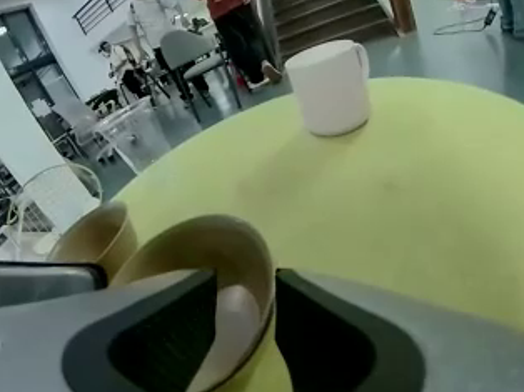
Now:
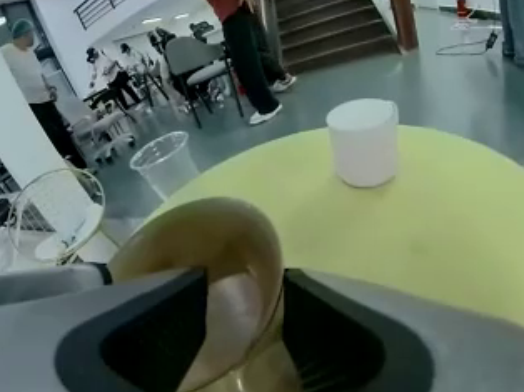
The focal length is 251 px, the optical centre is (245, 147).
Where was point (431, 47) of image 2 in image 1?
[429, 28]
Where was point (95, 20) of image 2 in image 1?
[95, 25]
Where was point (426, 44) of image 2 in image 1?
[424, 25]
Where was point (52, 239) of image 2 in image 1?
[51, 234]
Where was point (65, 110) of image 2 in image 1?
[67, 113]
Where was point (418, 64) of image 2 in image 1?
[416, 45]
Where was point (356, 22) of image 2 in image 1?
[352, 8]
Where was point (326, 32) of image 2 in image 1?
[322, 20]
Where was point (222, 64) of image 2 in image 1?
[218, 56]
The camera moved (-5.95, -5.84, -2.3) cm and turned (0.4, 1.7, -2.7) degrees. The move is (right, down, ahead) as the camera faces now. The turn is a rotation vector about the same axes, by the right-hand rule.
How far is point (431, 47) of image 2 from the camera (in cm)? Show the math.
In image 1: (429, 28)
Lens distortion: too large to triangulate
Estimated depth ~ 195.5 cm
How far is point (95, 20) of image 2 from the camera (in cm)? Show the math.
In image 1: (95, 25)
Lens distortion: too large to triangulate
Estimated depth ~ 499.3 cm
